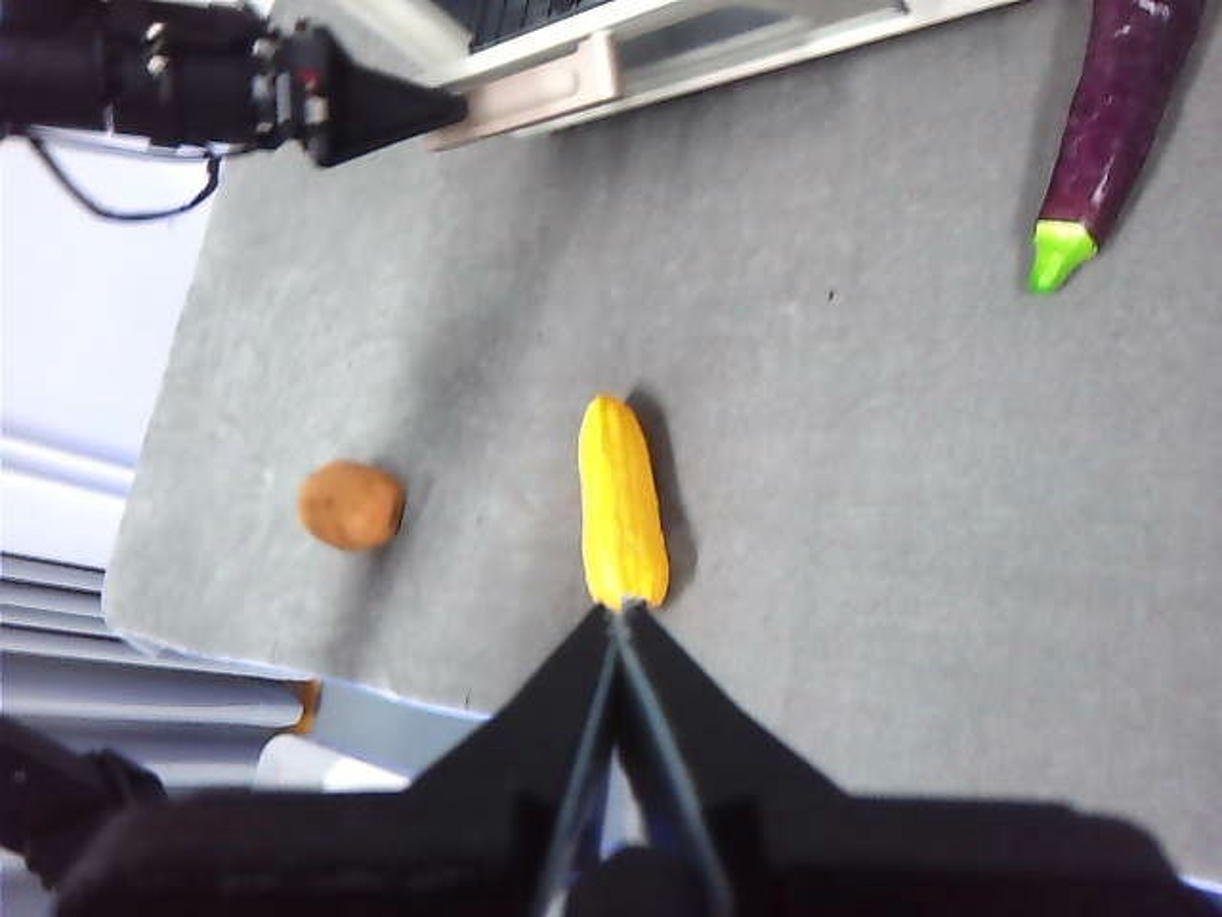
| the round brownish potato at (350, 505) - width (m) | 0.072 |
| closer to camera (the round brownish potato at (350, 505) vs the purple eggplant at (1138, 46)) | purple eggplant |
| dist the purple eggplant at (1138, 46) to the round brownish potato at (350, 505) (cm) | 51.3 |
